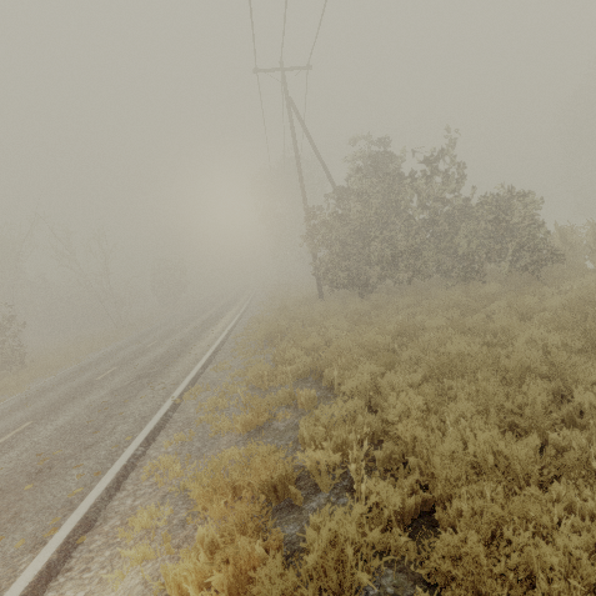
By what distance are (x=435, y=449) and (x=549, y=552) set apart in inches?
64.5

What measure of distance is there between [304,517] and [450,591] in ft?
6.27

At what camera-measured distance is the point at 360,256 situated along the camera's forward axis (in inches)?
715

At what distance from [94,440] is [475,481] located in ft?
23.0

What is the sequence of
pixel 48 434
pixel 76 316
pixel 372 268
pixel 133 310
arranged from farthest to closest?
pixel 133 310 > pixel 76 316 > pixel 372 268 > pixel 48 434

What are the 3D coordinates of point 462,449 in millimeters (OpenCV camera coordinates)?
(1958, 1789, 4501)

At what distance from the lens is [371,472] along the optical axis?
16.0ft

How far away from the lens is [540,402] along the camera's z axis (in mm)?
4730

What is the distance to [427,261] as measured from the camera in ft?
50.7

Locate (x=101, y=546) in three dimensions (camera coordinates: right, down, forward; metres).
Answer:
(-2.23, 2.87, 4.71)

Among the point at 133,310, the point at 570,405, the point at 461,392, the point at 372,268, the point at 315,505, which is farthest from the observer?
the point at 133,310

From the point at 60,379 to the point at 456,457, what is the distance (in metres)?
16.1

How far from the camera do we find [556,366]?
226 inches

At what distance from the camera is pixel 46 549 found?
4.73m

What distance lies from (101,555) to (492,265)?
1835 cm

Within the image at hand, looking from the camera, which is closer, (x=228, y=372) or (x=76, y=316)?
(x=228, y=372)

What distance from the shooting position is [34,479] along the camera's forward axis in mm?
6725

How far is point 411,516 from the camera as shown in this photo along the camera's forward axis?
3.87 meters

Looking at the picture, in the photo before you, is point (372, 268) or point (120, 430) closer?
point (120, 430)

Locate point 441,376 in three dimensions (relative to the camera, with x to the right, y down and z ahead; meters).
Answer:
(2.50, 1.37, 6.67)

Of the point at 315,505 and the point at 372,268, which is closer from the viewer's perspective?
the point at 315,505

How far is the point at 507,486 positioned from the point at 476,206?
41.9ft
